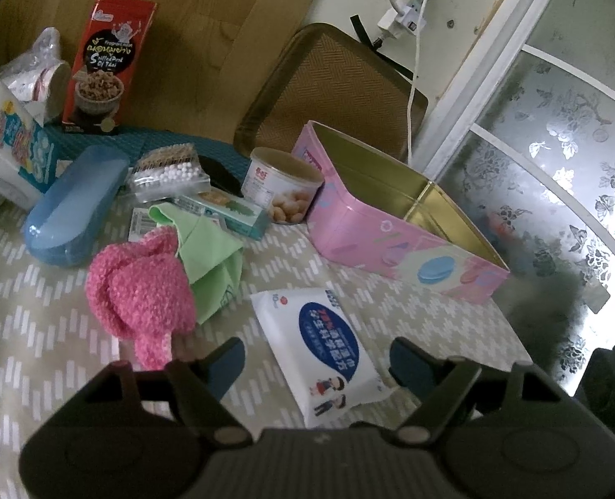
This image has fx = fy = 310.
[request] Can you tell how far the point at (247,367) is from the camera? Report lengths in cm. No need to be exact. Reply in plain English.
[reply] The depth is 17 cm.
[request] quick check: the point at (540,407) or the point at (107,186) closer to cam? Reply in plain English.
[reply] Pretty sure it's the point at (540,407).
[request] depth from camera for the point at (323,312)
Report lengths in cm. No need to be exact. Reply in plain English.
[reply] 22 cm, roughly.
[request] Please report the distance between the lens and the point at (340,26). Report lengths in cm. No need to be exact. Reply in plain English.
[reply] It's about 44 cm away.
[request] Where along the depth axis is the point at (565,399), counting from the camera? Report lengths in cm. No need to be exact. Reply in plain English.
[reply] About 6 cm from the camera.
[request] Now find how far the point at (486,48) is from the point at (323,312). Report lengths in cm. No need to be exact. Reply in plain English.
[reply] That's roughly 73 cm.
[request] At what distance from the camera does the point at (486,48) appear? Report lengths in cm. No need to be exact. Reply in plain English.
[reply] 52 cm.
